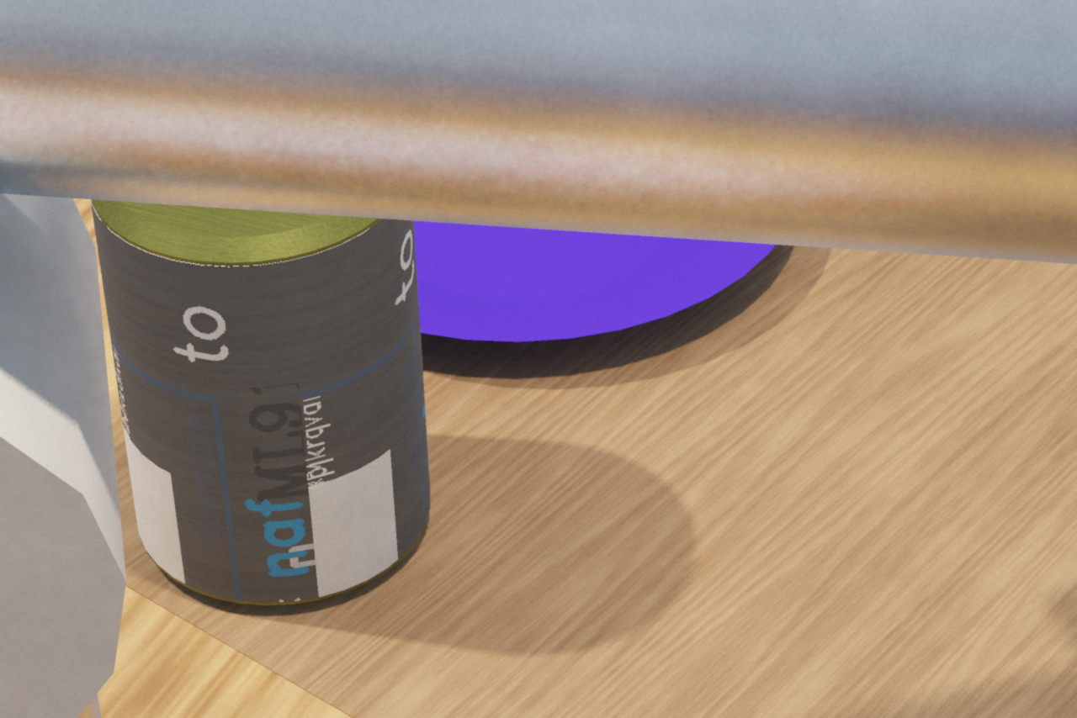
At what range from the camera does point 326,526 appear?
67.3cm

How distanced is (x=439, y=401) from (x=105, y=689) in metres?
0.132

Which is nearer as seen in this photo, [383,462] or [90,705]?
[90,705]

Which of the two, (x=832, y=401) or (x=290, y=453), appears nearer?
(x=290, y=453)

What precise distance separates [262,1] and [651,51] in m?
0.064

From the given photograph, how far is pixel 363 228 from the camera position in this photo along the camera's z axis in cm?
63.1

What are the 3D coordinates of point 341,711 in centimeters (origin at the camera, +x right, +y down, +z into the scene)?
(-4.6, 8.3, 66.1)

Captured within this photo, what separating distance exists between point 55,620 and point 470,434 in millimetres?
304

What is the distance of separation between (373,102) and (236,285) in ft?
0.654

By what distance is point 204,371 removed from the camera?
2.107ft

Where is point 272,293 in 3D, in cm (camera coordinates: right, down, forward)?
(-5.9, -1.4, 62.8)

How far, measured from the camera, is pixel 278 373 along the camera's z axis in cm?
64.2

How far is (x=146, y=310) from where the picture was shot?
0.640 metres

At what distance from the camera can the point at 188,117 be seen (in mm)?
425

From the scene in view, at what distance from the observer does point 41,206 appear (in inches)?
19.11

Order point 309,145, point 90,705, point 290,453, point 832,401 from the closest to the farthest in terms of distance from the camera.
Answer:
point 309,145, point 90,705, point 290,453, point 832,401

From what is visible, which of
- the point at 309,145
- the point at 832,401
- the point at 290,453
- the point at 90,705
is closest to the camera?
the point at 309,145

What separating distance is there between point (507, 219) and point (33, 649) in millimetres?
103

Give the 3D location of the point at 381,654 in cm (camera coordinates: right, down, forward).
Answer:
(-3.8, 7.1, 67.5)

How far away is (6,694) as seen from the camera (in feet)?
1.480

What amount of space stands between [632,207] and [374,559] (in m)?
0.242

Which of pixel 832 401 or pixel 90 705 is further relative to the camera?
pixel 832 401

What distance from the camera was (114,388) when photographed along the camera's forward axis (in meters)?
0.761
